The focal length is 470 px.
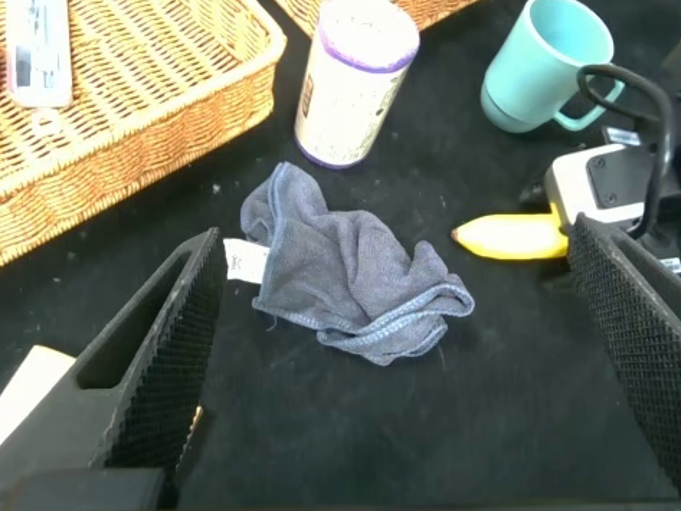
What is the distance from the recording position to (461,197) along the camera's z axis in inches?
15.06

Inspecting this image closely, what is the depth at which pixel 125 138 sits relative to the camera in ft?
0.903

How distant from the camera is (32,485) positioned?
6.2cm

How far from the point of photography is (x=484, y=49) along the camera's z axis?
0.464 m

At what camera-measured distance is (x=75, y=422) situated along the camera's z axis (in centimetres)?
7.1

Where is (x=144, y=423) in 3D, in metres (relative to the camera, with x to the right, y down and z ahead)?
(-0.033, 0.028, 0.080)

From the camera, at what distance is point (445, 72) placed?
43.8cm

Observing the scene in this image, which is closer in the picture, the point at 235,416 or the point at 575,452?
the point at 235,416

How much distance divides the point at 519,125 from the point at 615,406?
0.804 ft

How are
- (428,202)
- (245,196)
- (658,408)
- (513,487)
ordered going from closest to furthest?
(658,408), (513,487), (245,196), (428,202)

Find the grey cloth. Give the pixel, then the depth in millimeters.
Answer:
(347, 277), 290 millimeters

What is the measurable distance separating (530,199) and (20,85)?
0.390 metres

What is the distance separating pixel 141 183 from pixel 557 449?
0.339 m

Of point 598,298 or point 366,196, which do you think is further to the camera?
point 366,196

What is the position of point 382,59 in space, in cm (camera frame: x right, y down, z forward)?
(2.5, -11.7, 27.5)

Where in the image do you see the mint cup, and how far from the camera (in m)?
[540,61], 0.348 m

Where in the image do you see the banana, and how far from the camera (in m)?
[513,238], 0.346 m

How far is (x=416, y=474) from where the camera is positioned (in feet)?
0.935

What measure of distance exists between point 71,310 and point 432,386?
9.16 inches

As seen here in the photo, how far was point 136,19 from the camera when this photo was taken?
37.8 centimetres
